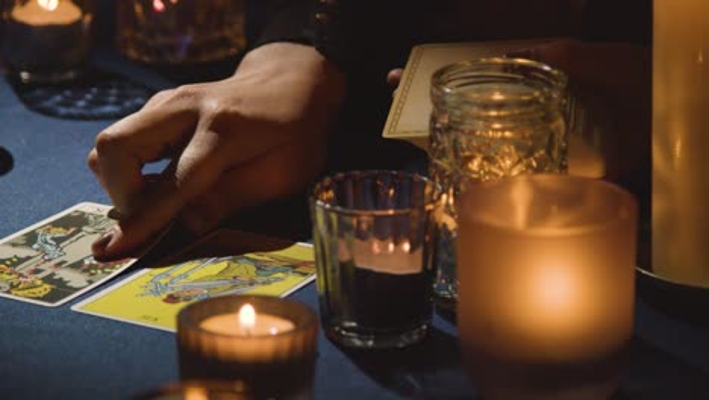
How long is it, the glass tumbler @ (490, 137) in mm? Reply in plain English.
I make the glass tumbler @ (490, 137) about 108 mm.
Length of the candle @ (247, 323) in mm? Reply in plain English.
About 35 mm, I think.
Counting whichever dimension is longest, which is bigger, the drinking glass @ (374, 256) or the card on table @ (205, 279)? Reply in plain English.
The card on table comes out bigger.
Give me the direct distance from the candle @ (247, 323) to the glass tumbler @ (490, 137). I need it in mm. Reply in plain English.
The distance is about 142 mm.
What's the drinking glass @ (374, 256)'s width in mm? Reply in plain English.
Probably around 47 mm.
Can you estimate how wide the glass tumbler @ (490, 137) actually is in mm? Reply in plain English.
Around 60 mm across.
